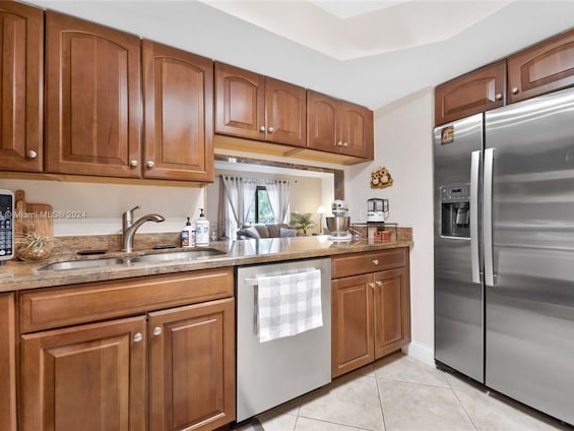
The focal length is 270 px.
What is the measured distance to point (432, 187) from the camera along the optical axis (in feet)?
6.66

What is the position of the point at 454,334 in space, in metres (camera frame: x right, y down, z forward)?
(1.16, 0.83, 1.87)

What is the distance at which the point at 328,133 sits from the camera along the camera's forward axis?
217 cm

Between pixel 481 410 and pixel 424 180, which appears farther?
pixel 424 180

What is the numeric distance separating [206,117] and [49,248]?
43.6 inches

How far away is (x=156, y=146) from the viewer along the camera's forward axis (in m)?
1.48

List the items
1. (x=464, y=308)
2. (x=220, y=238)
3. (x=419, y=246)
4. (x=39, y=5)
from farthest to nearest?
(x=220, y=238)
(x=419, y=246)
(x=464, y=308)
(x=39, y=5)

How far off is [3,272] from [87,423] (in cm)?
68

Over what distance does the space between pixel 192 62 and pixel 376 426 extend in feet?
7.55

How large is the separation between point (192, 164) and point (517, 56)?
2.03 meters

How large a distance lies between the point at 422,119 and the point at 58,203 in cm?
255

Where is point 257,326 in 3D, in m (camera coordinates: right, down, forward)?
(-0.16, 0.58, 1.39)

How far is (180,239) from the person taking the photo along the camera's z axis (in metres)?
1.83

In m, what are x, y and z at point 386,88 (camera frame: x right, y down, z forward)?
(0.76, -0.98, 2.07)

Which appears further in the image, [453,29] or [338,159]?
[338,159]

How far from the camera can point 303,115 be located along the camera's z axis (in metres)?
2.02

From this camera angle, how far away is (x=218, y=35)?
1422 millimetres

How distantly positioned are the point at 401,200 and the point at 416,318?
952 millimetres

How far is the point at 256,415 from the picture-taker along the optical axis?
1.47 meters

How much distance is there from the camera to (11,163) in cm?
117

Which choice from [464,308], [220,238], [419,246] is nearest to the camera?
[464,308]

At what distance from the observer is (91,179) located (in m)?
1.53

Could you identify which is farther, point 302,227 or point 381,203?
point 302,227
